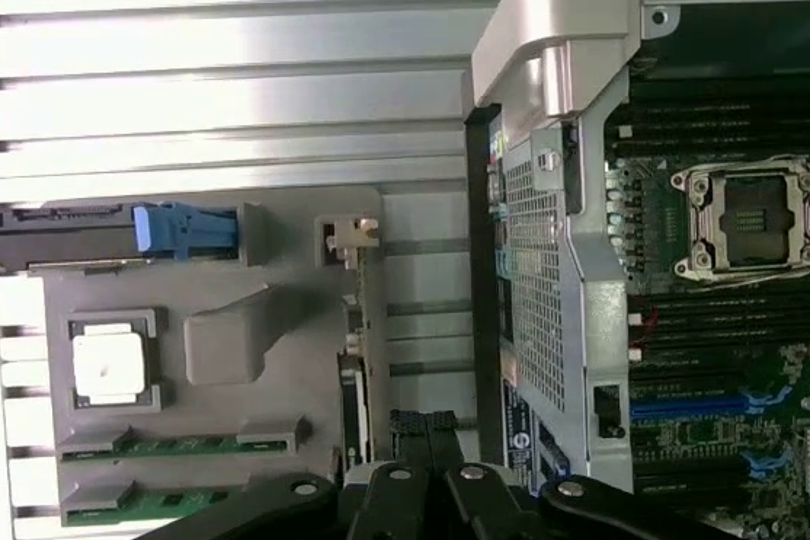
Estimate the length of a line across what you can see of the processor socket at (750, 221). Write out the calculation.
True size ≈ 7.3 cm
Edge pixels: (747, 164), (753, 278)
Apparent size = √((753 − 747)² + (278 − 164)²) = 114 px
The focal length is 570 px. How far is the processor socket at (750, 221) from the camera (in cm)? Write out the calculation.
Depth = focal length × true size ÷ apparent size = 570 × 7.3 ÷ 114 = 36.5 cm
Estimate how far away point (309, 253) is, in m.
0.367
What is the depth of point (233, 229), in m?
0.322
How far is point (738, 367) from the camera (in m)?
0.362
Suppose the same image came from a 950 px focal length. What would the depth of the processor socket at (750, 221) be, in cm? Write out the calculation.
Depth = focal length × true size ÷ apparent size = 950 × 7.3 ÷ 114 = 60.8 cm
